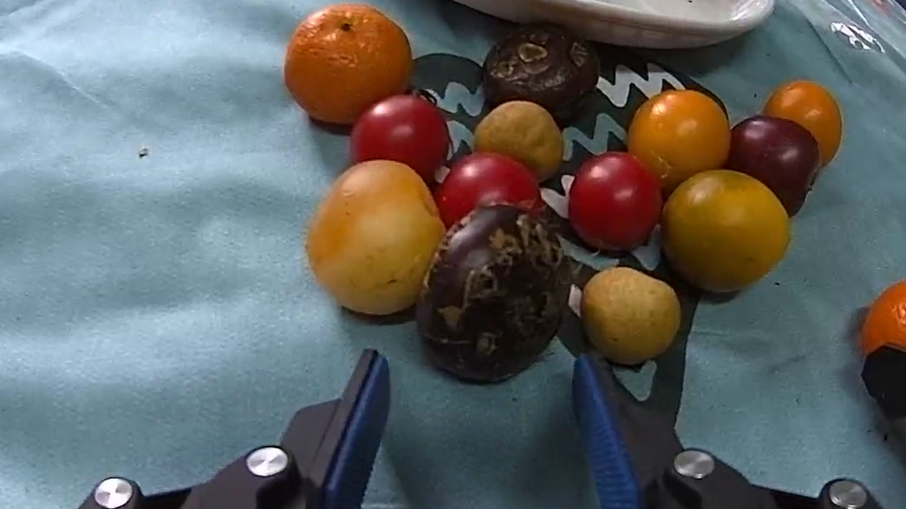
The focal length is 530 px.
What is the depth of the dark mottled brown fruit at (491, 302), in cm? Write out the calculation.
Actual span ≈ 4.2 cm
Opposite edges: (464, 378), (525, 211)
Span in the image = √((525 − 464)² + (378 − 211)²) = 178 px
Distance = focal length × actual span / span in the image = 530 × 4.2 / 178 = 12.5 cm
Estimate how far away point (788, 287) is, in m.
0.167
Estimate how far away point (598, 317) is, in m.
0.135
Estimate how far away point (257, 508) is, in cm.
6.4
